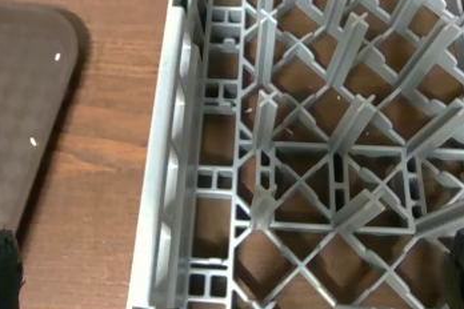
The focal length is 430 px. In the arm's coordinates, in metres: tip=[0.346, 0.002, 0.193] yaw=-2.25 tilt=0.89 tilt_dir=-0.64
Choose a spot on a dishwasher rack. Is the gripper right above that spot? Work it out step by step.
Dishwasher rack: at (407, 97)
Going straight down, the gripper lands at: (239, 302)
Error right in the image ~ 0.125 m
Error up in the image ~ 0.140 m
Image right, in the arm's axes = (cos(yaw), sin(yaw)) = (cos(-2.25), sin(-2.25)) = (-0.628, -0.778)
Image up, in the arm's axes = (-sin(yaw), cos(yaw)) = (0.778, -0.628)
Move = error right * image right + error up * image up = 0.125 * (-0.628, -0.778) + 0.140 * (0.778, -0.628) = (0.030, -0.185) m
New position = tip + move = (0.346, 0.002) + (0.030, -0.185) = (0.376, -0.183) m
Distance to move = sqrt(0.030**2 + (-0.185)**2) = 0.187 m
Lined up (within 0.02 m)? 0.187 >= 0.02, so no
